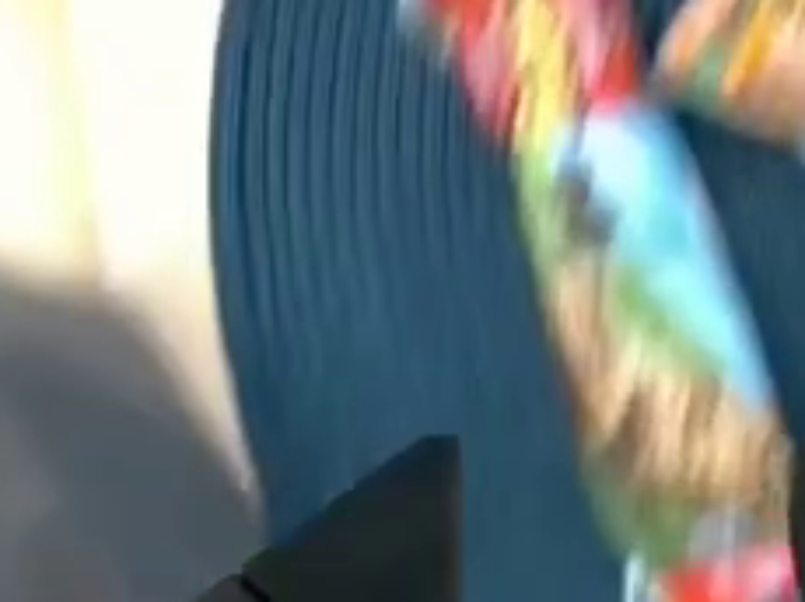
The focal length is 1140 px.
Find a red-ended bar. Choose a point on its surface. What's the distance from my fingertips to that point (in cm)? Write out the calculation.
Where the fingertips would meet: pixel (634, 489), depth ≈ 11.0 cm
Red-ended bar: pixel (610, 316), depth ≈ 18.1 cm
Forward = object depth - fingertip depth = 18.1 - 11.0 = 7.1 cm
Right of the fingertips ≈ 0.3 cm
Down from the fingertips ≈ -1.5 cm
Straight-line distance = √(forward² + right² + down²) = √(7.1² + 0.3² + (-1.5)²) = 7.3 cm
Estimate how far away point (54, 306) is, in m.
0.250
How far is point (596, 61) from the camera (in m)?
0.185
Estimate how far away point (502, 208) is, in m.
0.218
